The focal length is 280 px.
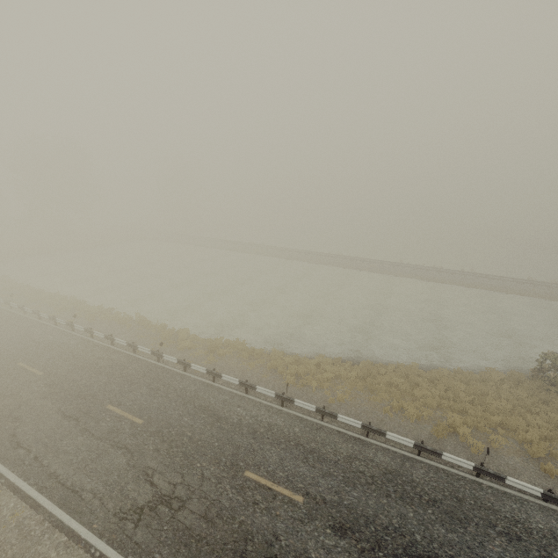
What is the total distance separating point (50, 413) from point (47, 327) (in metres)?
10.2

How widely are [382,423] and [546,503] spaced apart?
5647mm

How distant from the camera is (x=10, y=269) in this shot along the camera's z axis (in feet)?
113

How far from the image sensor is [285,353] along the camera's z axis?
18150mm

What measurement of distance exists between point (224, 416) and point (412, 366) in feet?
38.1

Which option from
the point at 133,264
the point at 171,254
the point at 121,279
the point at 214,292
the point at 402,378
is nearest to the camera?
the point at 402,378

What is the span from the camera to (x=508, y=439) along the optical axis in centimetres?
1245

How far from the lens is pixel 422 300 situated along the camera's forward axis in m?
30.0

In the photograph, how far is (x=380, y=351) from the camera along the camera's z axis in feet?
64.8

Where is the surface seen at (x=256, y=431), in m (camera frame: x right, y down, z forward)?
(-0.98, 6.55, 12.03)

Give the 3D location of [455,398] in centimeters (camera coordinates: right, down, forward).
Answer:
(927, 628, 1477)

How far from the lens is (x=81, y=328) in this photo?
61.9 ft

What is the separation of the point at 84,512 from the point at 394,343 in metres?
19.3

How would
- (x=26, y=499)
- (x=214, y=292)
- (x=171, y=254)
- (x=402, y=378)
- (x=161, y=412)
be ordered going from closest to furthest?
1. (x=26, y=499)
2. (x=161, y=412)
3. (x=402, y=378)
4. (x=214, y=292)
5. (x=171, y=254)

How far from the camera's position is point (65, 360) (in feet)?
53.4

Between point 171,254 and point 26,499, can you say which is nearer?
point 26,499

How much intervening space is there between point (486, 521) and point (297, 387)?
8575mm

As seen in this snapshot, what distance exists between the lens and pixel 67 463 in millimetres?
10390

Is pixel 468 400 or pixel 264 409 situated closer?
pixel 264 409

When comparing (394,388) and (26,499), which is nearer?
(26,499)
